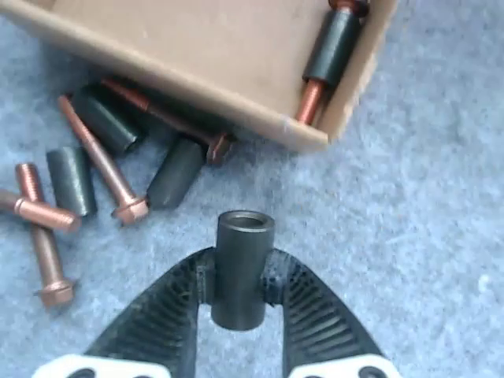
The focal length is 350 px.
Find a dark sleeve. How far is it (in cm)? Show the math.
Pixel: (245, 233)
Edges: (216, 268), (263, 272)
Size in the image = √((263 - 216)² + (272 - 268)²) = 47 px
Actual size ≈ 1.4 cm
Distance = focal length × actual size / size in the image = 350 × 1.4 / 47 = 10.4 cm
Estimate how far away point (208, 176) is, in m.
0.190
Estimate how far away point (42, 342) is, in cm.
19.1
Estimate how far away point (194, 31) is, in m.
0.187
